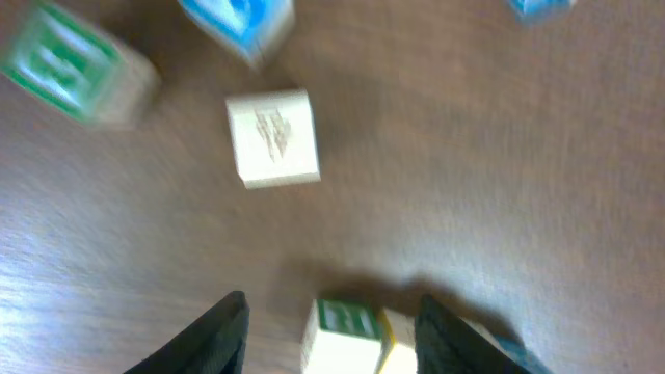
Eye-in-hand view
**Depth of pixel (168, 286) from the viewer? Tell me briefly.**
That's 16.6 cm.

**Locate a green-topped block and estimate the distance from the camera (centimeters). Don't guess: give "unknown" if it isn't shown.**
(343, 331), 15.0 cm

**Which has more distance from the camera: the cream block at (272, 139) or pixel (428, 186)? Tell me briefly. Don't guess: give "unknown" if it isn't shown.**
The farther one is pixel (428, 186).

